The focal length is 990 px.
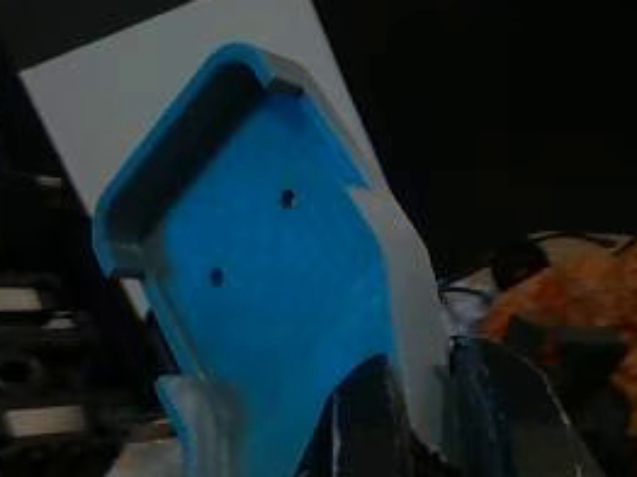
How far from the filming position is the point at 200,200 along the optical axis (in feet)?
0.645

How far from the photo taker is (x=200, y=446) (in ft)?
0.534

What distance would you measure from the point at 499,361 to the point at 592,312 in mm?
429

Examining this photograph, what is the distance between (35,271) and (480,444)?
0.202m

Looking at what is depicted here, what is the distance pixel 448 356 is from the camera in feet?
0.376

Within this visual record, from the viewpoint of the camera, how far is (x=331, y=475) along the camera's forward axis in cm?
8.3

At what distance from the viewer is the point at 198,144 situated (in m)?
0.196

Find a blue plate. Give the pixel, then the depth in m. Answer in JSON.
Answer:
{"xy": [268, 334], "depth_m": 0.164}

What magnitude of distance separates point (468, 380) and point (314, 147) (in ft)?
0.264

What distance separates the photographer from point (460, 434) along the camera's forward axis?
98mm

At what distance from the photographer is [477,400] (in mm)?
95

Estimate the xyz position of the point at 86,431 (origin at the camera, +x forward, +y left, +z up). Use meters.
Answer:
(0.222, 0.052, -0.043)

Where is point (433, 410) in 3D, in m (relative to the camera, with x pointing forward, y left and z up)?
(0.108, -0.013, -0.019)

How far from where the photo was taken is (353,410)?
9.2 cm
